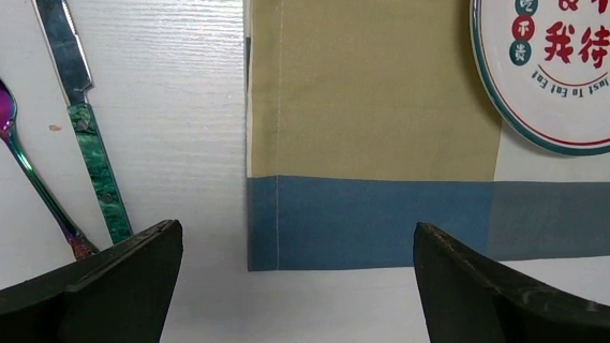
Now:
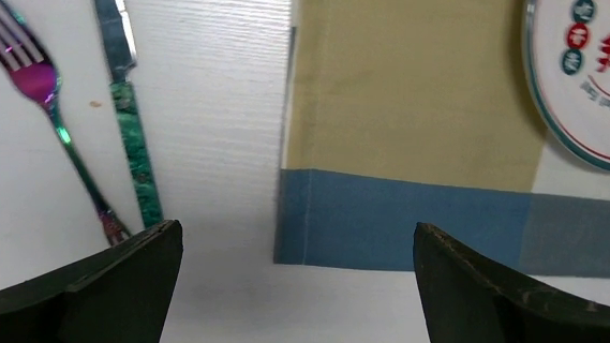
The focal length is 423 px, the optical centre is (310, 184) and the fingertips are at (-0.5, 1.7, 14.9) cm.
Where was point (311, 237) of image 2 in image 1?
[283, 242]
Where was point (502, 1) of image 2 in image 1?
out of view
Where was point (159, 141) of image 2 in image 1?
[123, 159]
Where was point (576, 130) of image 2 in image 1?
[530, 118]
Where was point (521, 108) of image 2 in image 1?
[476, 101]
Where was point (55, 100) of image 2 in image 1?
[12, 126]
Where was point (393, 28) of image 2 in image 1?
[346, 32]
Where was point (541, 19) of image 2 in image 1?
[488, 14]
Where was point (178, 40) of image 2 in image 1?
[134, 58]
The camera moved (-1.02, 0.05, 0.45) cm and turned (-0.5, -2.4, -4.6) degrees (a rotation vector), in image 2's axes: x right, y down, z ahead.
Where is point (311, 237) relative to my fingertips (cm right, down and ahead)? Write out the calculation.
Match in image 1: (283, 242)
Lens distortion: small
Without the rotation = (283, 242) rotated by (0.5, 2.4, 4.6) degrees = (296, 237)
Shift in x = 296 - 311 = -15 px
Pixels from centre = 296 - 310 = -14 px
Depth = (focal length · move right - pixels from centre · move ahead) / shift = (423 · (-1.02) - (-14) · 0.45) / (-15) = (-431.46 - (-6.3)) / (-15) = -425.16 / (-15) = 28.3 cm
Right of the camera = (x - centre x) · depth / focal length = (311 - 310) · 28.3 / 423 = 0.1 cm
Down from the camera = (y - centre y) · depth / focal length = (237 - 184) · 28.3 / 423 = 3.5 cm
Offset = (right, down, depth) - fingertips = (0.1, 3.5, 28.3) - (-0.5, 1.7, 14.9) = (0.6, 1.8, 13.4) cm
If I closed now, would that point be between the fingertips? no
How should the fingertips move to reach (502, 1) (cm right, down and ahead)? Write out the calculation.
Match in image 1: out of view, so can't triangulate
Depth by eye ≈ 27.0 cm
Right of the camera ≈ 12.4 cm
Down from the camera ≈ -11.8 cm
Offset = (right, down, depth) - fingertips = (12.4, -11.8, 27.0) - (-0.5, 1.7, 14.9) = (12.9, -13.5, 12.1) cm
If I closed now, would that point be between the fingertips? no
